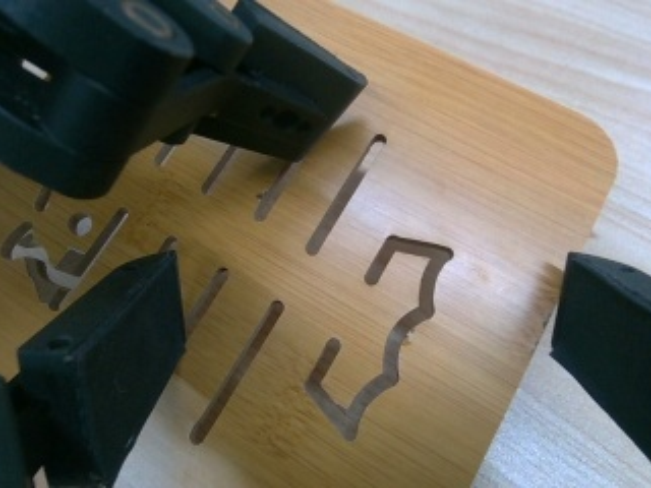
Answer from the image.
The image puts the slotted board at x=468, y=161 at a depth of 4.1 inches.
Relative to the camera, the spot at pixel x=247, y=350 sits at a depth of 3.6 inches.
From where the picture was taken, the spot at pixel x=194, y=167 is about 4.0 inches away.
